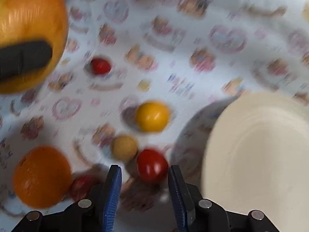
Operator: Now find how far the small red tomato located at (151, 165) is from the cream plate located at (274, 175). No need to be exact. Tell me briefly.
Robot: roughly 110 mm
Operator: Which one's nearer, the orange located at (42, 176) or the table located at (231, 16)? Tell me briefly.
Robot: The closer one is the orange.
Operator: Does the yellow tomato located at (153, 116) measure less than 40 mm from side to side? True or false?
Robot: True.
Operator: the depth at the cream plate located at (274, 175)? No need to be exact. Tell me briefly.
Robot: Around 121 mm.
